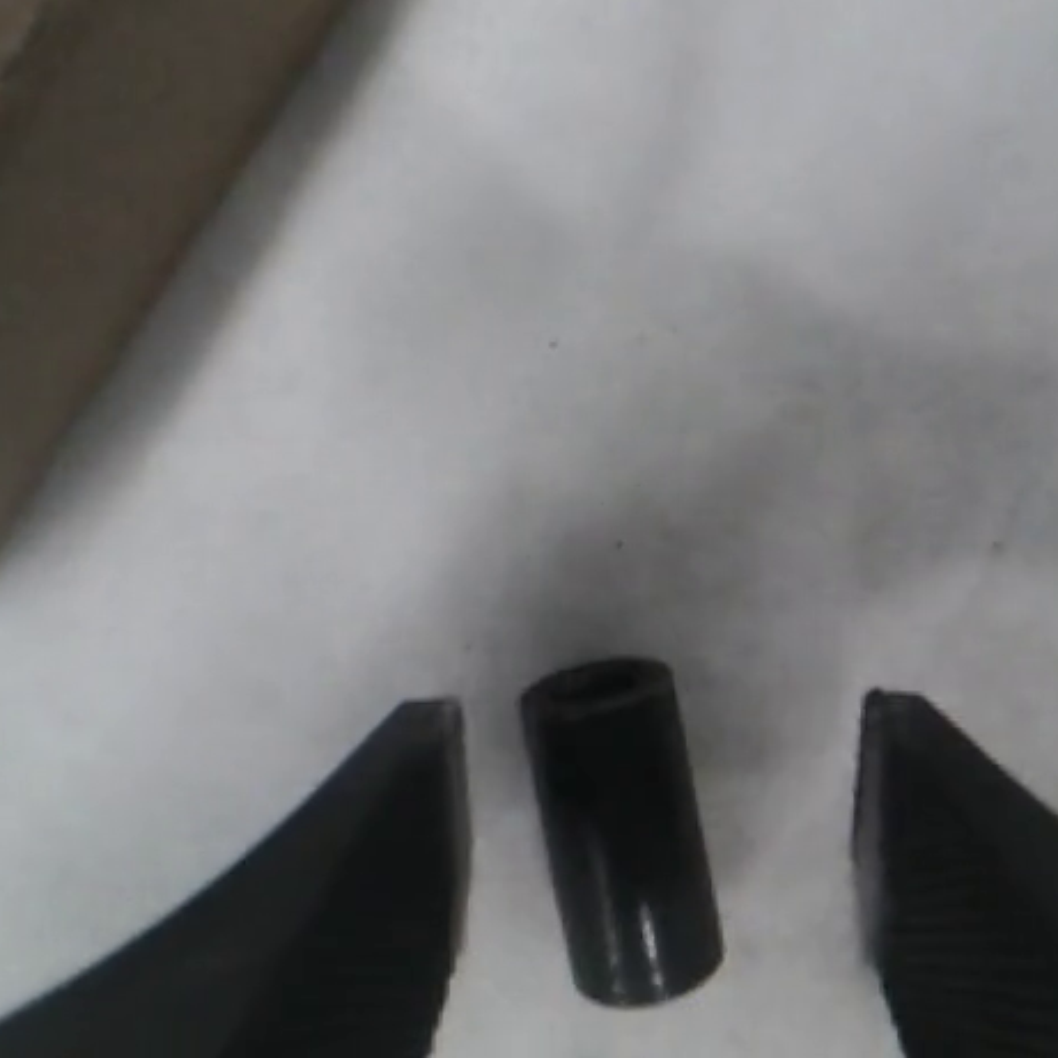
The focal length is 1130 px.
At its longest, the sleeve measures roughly 3.6 centimetres.
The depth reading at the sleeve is 11.9 centimetres.
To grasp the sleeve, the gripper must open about 1.7 centimetres.
